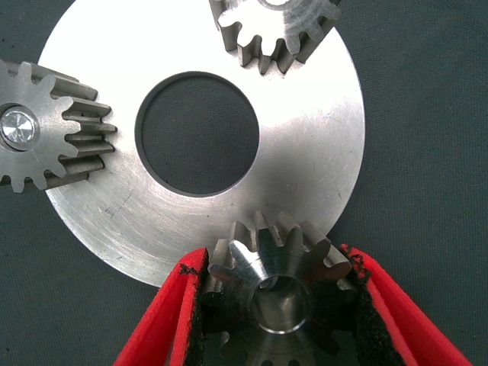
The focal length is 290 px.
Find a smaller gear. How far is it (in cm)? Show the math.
Pixel: (277, 291)
Edge pixels: (209, 272), (341, 312)
Size in the image = sqrt((341 - 209)^2 + (312 - 272)^2) = 138 px
Actual size ≈ 3.7 cm
Depth = focal length * actual size / size in the image = 290 * 3.7 / 138 = 7.8 cm
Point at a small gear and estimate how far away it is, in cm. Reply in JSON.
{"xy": [53, 130], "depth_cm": 9.2}
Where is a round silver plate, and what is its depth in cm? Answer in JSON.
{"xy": [120, 46], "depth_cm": 11.3}
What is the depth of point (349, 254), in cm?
8.6
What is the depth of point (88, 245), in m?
0.125
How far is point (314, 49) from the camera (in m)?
0.097
